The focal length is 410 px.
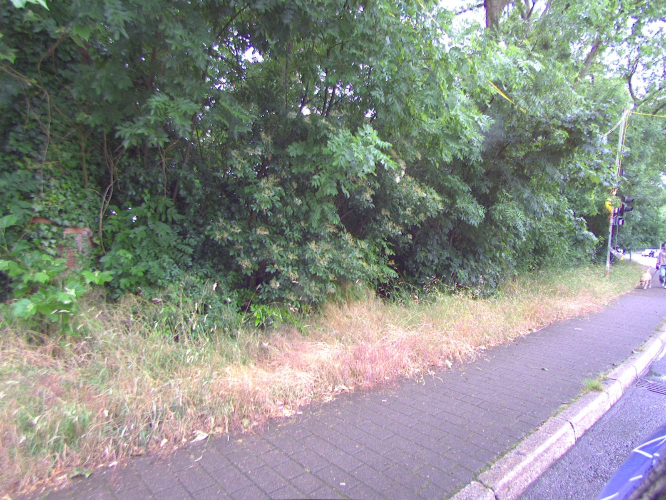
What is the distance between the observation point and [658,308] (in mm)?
9560

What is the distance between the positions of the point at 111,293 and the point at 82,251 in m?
0.50

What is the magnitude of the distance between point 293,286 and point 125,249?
6.38 ft

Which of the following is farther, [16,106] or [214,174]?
[214,174]

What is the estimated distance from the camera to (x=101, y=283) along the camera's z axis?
163 inches

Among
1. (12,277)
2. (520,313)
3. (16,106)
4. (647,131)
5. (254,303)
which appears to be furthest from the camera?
(647,131)

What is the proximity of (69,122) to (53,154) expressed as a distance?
0.35m

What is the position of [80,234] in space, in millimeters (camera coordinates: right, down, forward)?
(-2493, -146, 3963)

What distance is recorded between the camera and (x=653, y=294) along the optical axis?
1237cm

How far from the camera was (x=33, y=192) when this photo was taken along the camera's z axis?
371 centimetres

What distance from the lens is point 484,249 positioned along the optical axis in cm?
893

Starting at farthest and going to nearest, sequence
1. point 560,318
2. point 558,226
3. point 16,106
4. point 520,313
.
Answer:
point 558,226, point 560,318, point 520,313, point 16,106

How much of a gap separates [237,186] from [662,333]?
7121 mm

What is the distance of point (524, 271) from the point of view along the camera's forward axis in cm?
1099

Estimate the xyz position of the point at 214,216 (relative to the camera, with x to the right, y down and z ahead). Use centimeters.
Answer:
(-136, -37, 469)

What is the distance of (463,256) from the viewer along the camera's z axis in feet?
29.0

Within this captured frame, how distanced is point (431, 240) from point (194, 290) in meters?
4.84

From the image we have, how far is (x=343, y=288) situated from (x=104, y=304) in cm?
334

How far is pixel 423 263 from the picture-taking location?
8.59 m

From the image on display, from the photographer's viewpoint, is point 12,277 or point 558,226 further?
point 558,226

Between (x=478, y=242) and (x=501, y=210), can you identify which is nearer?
(x=501, y=210)

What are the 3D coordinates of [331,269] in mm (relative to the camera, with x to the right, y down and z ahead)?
(-23, 243, 5378)

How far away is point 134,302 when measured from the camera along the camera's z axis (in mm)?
4255
